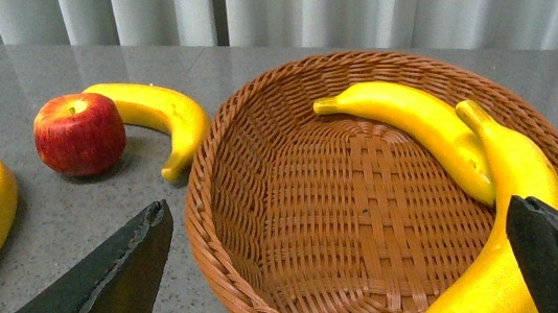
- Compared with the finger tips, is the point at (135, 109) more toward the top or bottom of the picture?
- Top
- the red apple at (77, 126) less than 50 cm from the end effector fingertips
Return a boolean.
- True
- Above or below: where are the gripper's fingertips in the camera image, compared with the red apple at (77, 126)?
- Below
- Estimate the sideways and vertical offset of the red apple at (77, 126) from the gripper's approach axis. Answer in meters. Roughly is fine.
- 0.18 m left, then 0.10 m down
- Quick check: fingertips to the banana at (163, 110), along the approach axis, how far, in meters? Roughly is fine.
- Approximately 0.27 m
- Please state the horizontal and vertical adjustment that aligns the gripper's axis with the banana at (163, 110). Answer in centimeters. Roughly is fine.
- 13 cm left, then 12 cm down
